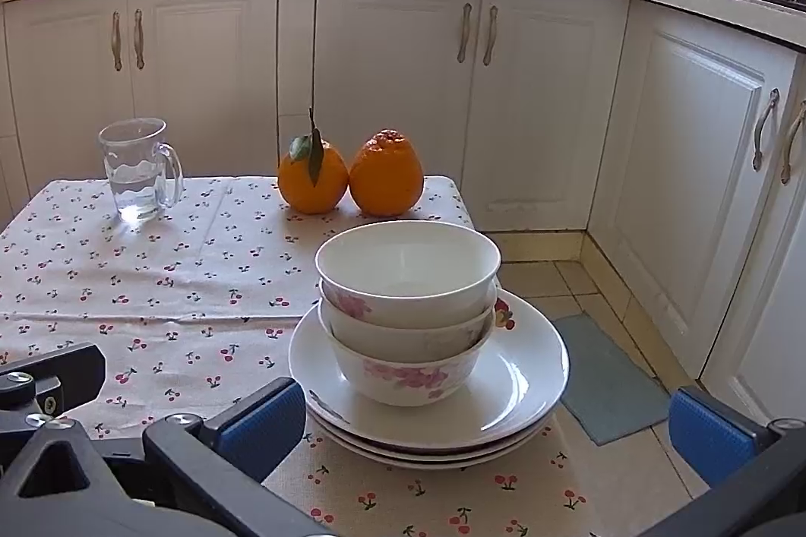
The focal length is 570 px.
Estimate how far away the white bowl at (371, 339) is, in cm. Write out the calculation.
Physical size ≈ 8.8 cm
Edges: (327, 327), (479, 336)
Size in the image = sqrt((479 - 327)^2 + (336 - 327)^2) = 152 px
Distance from the camera = focal length * physical size / size in the image = 570 * 8.8 / 152 = 33.0 cm
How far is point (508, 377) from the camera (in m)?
0.39
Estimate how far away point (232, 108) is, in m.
1.22
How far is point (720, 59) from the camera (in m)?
0.97
